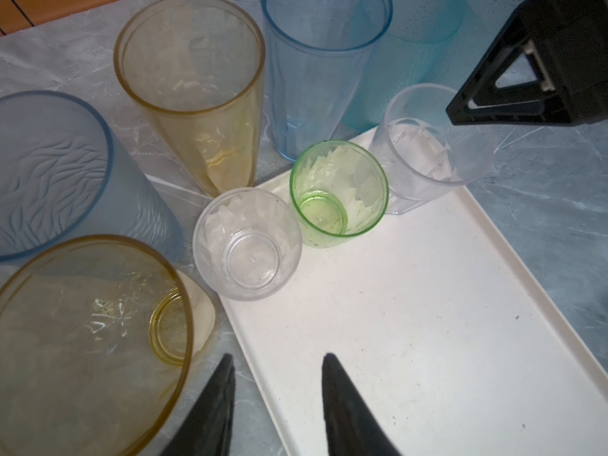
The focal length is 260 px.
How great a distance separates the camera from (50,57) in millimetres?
279

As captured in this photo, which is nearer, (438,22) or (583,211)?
(438,22)

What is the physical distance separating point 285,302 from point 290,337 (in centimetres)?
2.9

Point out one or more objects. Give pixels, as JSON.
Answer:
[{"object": "clear faceted glass", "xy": [245, 244]}]

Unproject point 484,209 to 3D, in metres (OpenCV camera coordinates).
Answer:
(0.195, -0.019, 0.299)

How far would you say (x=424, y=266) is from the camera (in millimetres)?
268

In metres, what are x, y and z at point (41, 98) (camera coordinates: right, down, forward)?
(-0.136, -0.062, 0.118)

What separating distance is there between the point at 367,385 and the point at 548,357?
17.3 centimetres

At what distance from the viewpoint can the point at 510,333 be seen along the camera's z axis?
0.858 ft

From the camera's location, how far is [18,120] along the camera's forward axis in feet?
0.40

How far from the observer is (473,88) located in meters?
0.18

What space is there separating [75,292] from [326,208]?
0.21 m

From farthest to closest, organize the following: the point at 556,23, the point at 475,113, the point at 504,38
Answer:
the point at 475,113 > the point at 504,38 > the point at 556,23

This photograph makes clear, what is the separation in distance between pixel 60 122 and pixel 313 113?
164 mm

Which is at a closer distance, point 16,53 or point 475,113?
point 475,113

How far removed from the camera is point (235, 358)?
0.728ft

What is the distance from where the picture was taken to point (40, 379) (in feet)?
0.34

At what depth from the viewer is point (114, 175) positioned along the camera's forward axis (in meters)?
0.11
